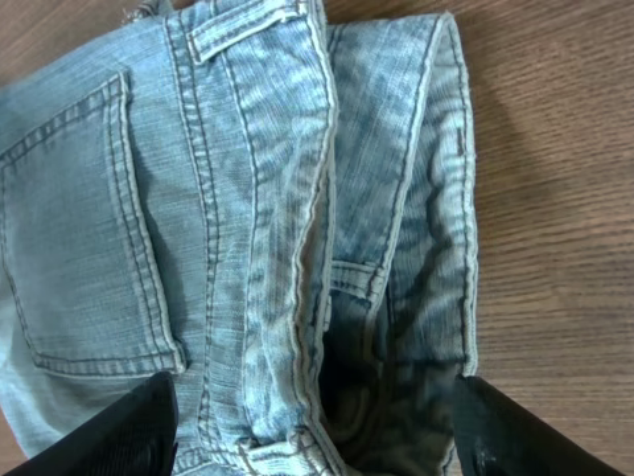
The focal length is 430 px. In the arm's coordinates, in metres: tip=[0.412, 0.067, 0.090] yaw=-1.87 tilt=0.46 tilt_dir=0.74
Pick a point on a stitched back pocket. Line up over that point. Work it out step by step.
Stitched back pocket: pixel (73, 233)
Spot straight below the gripper: (393, 302)
Offset right in the image ≈ -0.168 m
Offset up in the image ≈ 0.011 m
Image right, in the arm's axes = (cos(yaw), sin(yaw)) = (cos(-1.87), sin(-1.87)) = (-0.295, -0.956)
Image up, in the arm's axes = (-sin(yaw), cos(yaw)) = (0.956, -0.295)
Move = offset right × image right + offset up × image up = -0.168 × (-0.295, -0.956) + 0.011 × (0.956, -0.295) = (0.060, 0.157) m
Target = tip + move = (0.412, 0.067) + (0.060, 0.157) = (0.472, 0.224) m
Length of the move = √(0.060² + 0.157²) = 0.168 m
Lined up before the move (within 0.02 m)? 0.168 ≥ 0.02, so no
